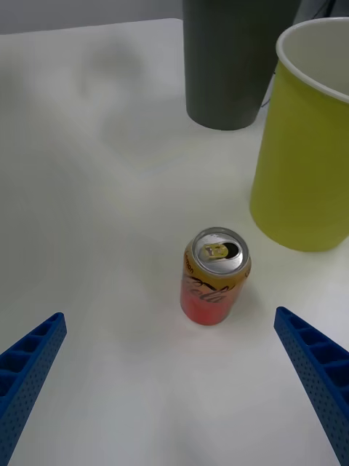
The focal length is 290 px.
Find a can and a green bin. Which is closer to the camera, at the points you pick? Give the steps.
Can: at (214, 277), depth ≈ 25.7 cm
Green bin: at (306, 168), depth ≈ 30.9 cm
Comparison: 25.7 < 30.9
Closer: can
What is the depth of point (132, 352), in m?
0.330
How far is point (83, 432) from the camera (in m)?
0.281
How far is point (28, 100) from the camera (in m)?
0.637
